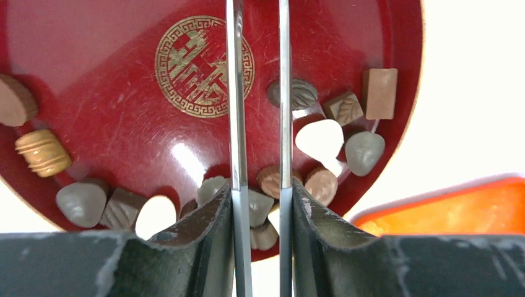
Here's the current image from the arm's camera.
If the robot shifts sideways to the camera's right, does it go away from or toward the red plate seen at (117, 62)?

away from

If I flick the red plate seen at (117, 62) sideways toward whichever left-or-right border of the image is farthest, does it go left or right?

right

